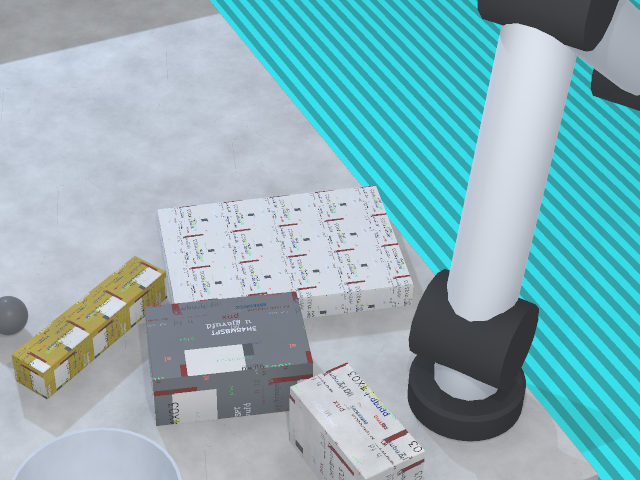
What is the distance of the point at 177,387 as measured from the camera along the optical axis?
1.291 meters

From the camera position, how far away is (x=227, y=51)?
1819mm

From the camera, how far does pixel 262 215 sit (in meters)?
1.519

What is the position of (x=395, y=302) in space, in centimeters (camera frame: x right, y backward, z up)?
(7.9, -145.0, -6.5)

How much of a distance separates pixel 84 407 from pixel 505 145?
0.483m

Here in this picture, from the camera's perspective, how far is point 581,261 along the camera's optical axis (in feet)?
8.156

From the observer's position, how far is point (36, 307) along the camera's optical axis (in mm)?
1441

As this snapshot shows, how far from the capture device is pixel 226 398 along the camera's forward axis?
131.2cm

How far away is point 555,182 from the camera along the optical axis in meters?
2.660

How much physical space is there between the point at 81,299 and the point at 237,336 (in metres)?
0.180

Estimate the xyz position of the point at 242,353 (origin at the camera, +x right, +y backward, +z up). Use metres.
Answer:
(-0.073, -1.306, -0.107)

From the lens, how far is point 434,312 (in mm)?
1264

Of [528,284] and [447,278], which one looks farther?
[528,284]

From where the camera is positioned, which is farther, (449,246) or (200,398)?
(449,246)

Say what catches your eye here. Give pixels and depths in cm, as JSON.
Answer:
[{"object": "ball", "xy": [12, 315], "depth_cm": 138.4}, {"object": "box", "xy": [226, 357], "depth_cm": 130.2}]

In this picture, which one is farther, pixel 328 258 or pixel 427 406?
pixel 328 258

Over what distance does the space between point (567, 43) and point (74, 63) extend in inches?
33.52

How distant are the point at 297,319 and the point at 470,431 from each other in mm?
197
